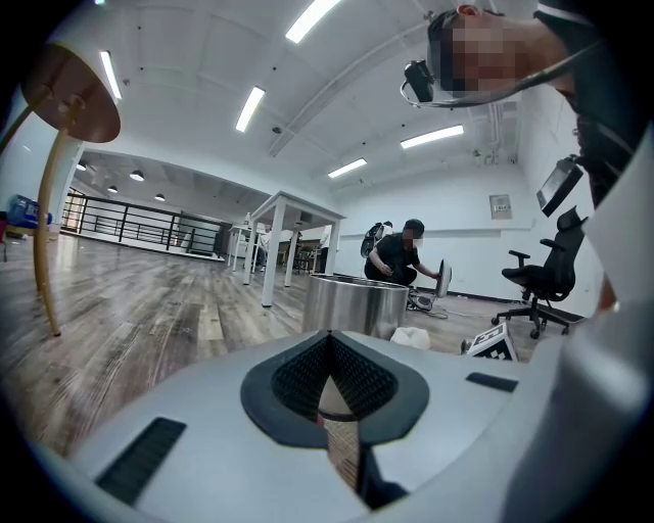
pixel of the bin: (357, 302)
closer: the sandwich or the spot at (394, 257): No sandwich visible.
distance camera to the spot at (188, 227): 3.68 m.
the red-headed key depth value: No red-headed key visible.
